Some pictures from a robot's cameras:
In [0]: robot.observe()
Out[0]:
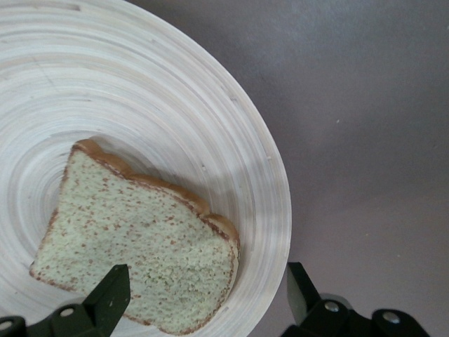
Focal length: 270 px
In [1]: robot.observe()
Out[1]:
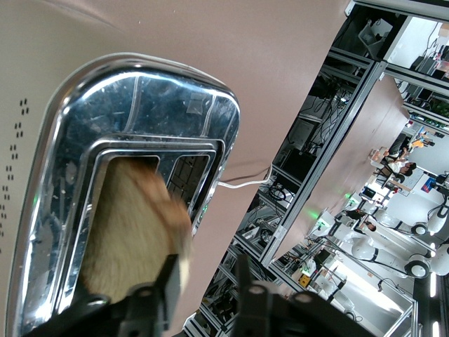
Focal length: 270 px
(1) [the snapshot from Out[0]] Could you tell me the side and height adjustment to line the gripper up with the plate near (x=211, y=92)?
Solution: Right 0.2 cm / up 10.6 cm
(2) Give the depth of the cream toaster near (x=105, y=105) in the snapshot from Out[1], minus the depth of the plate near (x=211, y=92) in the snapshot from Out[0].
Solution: -3.5 cm
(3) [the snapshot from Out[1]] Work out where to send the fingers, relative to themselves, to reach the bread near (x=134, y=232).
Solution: Left 4.5 cm / up 2.1 cm / forward 0.5 cm
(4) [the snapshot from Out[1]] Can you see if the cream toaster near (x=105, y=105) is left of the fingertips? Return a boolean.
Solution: True
